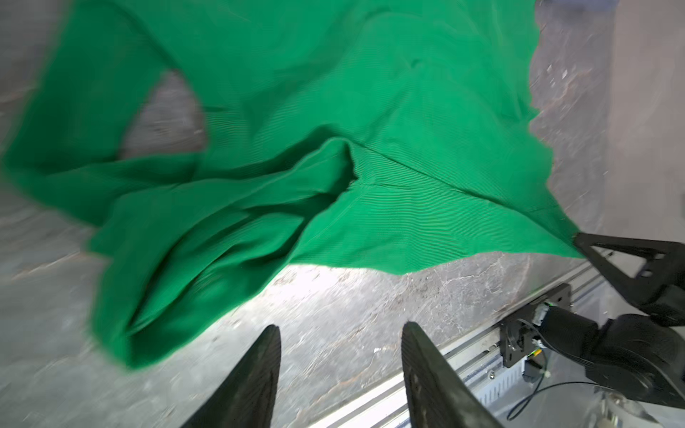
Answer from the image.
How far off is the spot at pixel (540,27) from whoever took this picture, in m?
Its depth is about 0.341 m.

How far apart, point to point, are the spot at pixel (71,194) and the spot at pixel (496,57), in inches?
That's roughly 16.4 in.

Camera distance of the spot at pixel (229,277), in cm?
It's 17.5 cm away.

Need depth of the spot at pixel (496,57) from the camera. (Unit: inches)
The camera is 11.6 in from the spot at pixel (496,57).

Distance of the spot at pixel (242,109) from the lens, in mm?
Estimated at 174 mm.

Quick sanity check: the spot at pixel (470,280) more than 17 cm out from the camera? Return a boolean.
true

